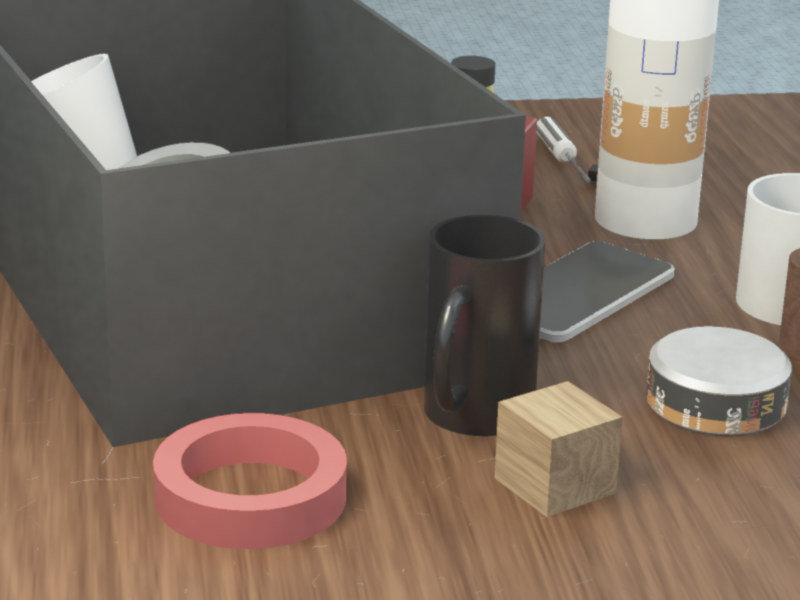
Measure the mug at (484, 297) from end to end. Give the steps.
Actual size ≈ 13.1 cm
Opposite edges: (480, 435), (488, 215)
Apparent size = √((488 − 480)² + (435 − 215)²) = 220 px
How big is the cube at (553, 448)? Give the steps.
Actual size ≈ 6.9 cm
Opposite edges: (496, 445), (619, 452)
Apparent size = √((619 − 496)² + (452 − 445)²) = 123 px
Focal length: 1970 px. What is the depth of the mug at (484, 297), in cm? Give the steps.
Depth = focal length × actual size / apparent size = 1970 × 13.1 / 220 = 117.3 cm
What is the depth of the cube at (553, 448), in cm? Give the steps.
Depth = focal length × actual size / apparent size = 1970 × 6.9 / 123 = 110.5 cm
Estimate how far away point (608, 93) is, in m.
1.408
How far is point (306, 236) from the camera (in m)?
1.134
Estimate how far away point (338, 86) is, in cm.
141.5
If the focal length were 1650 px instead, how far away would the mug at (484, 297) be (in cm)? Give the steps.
Depth = focal length × actual size / apparent size = 1650 × 13.1 / 220 = 98.2 cm
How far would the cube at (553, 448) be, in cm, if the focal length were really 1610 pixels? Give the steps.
Depth = focal length × actual size / apparent size = 1610 × 6.9 / 123 = 90.3 cm
